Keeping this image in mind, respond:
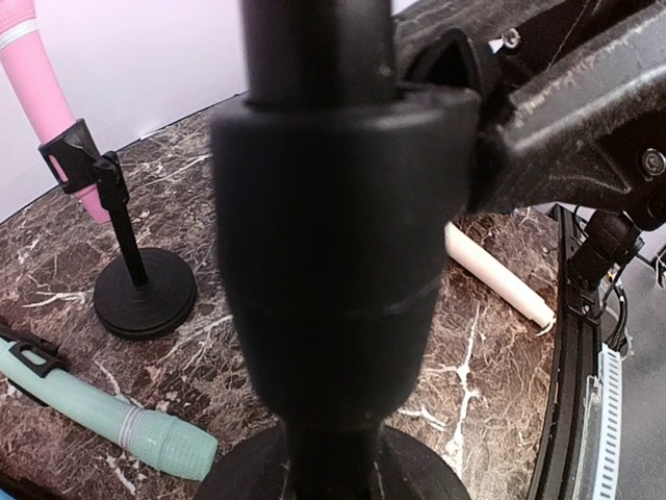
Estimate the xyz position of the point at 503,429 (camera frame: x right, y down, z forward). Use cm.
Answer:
(17.6, 17.6, 29.2)

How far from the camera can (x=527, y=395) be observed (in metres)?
0.322

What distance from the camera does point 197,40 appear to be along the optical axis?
56.9 centimetres

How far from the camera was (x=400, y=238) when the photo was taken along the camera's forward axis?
33 millimetres

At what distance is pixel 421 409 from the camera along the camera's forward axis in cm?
30.2

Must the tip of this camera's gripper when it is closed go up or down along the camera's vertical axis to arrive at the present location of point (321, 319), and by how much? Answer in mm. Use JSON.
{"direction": "up", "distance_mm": 47}

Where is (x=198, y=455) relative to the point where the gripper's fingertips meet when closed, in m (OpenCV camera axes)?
(-0.092, 0.091, 0.121)

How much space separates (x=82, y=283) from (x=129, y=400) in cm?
15.1

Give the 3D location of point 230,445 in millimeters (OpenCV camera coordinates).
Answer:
(-76, 157, 254)

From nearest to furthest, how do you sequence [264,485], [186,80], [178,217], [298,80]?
[298,80] → [264,485] → [178,217] → [186,80]

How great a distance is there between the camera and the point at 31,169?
1.306 ft

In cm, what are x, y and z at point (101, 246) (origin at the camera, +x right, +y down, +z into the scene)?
(-26.7, -0.6, 37.0)

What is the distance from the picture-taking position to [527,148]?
0.037 m

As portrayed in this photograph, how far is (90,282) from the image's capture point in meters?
0.333

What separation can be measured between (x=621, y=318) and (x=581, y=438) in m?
0.243

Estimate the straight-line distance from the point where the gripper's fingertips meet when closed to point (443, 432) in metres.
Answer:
0.248

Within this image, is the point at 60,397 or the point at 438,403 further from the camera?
the point at 438,403

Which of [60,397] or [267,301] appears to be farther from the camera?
[60,397]

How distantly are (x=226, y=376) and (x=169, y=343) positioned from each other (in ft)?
0.213

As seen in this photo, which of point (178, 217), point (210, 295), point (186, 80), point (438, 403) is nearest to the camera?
point (438, 403)

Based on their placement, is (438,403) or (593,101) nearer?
(593,101)

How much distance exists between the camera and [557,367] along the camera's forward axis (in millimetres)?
352

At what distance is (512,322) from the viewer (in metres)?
0.392

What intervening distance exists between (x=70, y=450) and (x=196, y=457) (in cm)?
12.4

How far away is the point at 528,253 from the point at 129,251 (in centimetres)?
53.4

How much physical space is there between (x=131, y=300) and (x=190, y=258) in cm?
9.1

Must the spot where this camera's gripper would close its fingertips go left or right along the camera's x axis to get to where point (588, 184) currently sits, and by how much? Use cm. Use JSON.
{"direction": "right", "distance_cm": 5.9}
